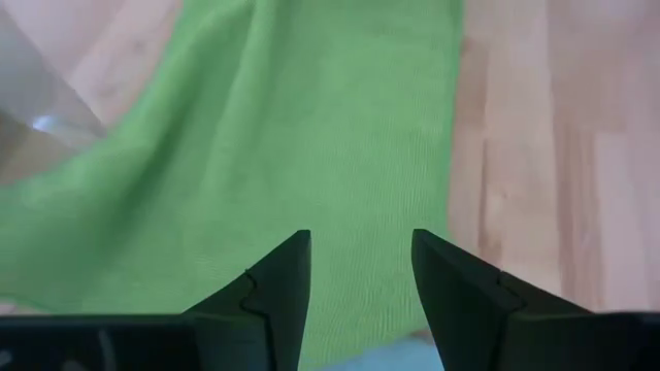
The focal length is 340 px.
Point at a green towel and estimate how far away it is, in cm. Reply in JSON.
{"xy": [281, 137], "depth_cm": 23.7}
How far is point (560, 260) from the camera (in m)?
0.195
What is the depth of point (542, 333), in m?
0.050
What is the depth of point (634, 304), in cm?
18.3
